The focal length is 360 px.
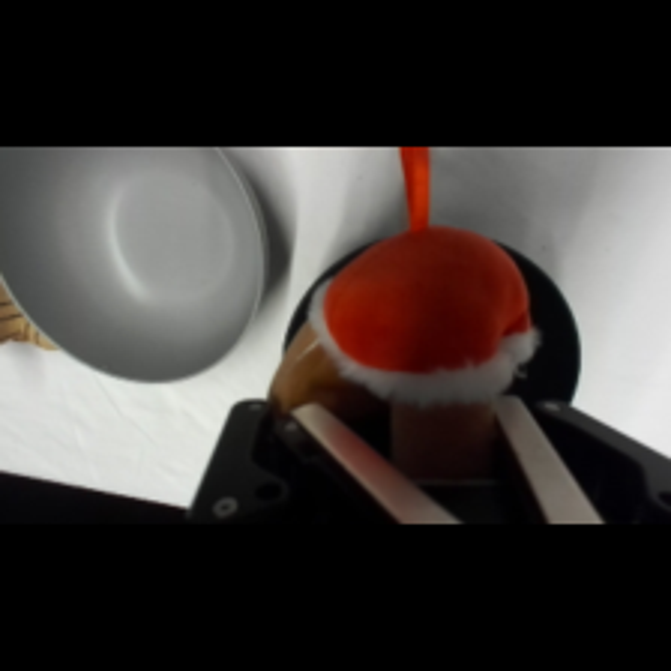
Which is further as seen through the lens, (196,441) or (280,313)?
(196,441)

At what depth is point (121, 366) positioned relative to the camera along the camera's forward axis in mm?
248

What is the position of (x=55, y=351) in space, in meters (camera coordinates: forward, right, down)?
(0.315, -0.244, 0.010)

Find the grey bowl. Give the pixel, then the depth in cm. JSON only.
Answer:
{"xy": [142, 262], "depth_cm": 27.0}

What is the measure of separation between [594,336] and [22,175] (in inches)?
15.11

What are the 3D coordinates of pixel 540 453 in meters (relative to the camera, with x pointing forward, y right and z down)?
(0.086, 0.049, 0.027)

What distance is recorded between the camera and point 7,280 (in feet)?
0.75

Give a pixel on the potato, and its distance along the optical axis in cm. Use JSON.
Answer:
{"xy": [307, 378], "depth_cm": 12.2}

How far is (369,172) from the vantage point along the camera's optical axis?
234mm

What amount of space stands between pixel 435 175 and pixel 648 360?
0.20 meters

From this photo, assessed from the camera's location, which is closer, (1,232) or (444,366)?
(444,366)

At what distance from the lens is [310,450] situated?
0.316 feet

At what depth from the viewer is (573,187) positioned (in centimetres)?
22.4

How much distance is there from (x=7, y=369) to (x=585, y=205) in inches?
18.83

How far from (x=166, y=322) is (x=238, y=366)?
6.4cm

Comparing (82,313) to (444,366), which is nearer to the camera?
(444,366)

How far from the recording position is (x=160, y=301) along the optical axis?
0.28 metres

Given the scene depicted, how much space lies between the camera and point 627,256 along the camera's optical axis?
9.21 inches

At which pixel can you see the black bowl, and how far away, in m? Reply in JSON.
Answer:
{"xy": [552, 336], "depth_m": 0.205}

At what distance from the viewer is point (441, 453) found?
0.327 ft
